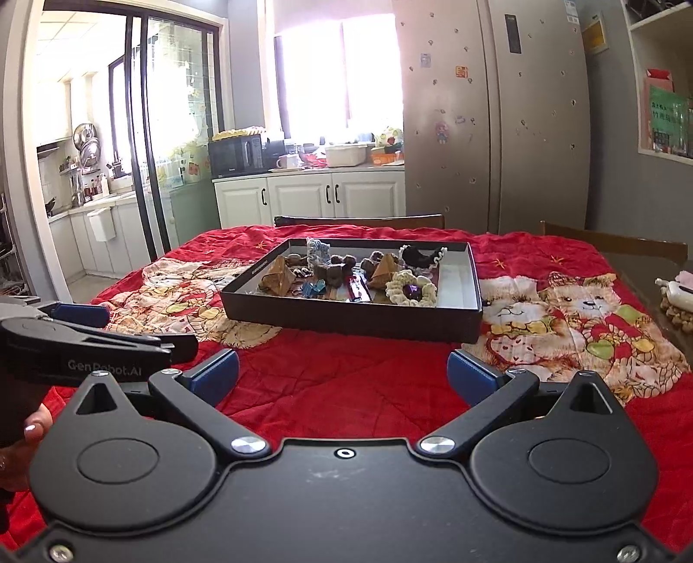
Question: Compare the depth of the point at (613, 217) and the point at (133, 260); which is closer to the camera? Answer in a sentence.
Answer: Between the point at (613, 217) and the point at (133, 260), the one closer to the camera is the point at (613, 217).

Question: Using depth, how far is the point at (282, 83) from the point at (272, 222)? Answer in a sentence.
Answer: distance from the point at (282, 83) to the point at (272, 222) is roughly 4 feet

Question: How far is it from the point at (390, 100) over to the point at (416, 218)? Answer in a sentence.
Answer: From the point at (390, 100) to the point at (416, 218) it is 5 feet.

